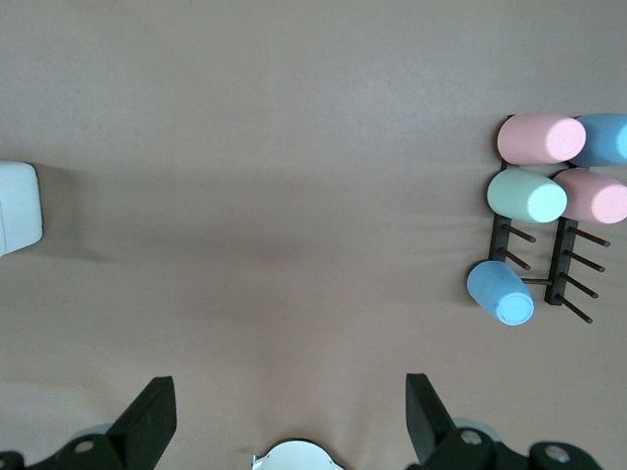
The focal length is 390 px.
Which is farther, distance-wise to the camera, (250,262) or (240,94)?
(250,262)

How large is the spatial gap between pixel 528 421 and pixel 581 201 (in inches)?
17.88

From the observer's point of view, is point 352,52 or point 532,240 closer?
point 532,240

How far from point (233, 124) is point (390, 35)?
0.279 m

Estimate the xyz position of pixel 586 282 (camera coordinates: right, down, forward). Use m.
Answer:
(0.470, 0.082, 0.663)

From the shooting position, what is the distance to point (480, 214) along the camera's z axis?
0.646m

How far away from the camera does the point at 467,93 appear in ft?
1.973

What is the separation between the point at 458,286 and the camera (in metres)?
0.679

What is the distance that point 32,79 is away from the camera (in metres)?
0.636

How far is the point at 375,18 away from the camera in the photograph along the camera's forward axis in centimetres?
58.3

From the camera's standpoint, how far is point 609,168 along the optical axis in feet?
2.014

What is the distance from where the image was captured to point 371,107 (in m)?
0.615

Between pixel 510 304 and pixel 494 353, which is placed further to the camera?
pixel 494 353

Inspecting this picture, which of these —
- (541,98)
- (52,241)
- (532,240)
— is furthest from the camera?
(52,241)

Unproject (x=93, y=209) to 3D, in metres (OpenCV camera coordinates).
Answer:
(-0.385, -0.044, 0.684)

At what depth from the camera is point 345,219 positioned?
66.2 cm

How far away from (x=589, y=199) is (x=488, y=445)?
547 mm

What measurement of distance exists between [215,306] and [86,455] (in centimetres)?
63.3

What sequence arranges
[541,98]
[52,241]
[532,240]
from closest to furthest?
[532,240]
[541,98]
[52,241]

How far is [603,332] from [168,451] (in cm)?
87.2

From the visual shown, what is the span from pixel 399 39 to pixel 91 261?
64.5 cm

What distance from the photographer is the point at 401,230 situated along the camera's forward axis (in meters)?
0.661

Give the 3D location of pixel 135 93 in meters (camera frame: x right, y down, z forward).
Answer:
(-0.288, -0.229, 0.632)
